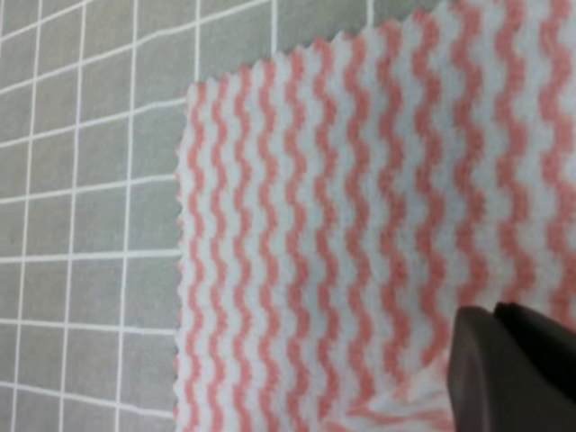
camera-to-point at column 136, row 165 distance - 300 millimeters
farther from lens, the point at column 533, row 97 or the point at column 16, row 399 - the point at column 16, row 399
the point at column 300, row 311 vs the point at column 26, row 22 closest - the point at column 300, row 311
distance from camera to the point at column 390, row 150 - 215 millimeters
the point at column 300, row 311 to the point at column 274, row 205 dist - 48 millimeters
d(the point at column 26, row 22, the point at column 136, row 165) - 165 millimeters
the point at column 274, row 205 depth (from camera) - 243 millimeters
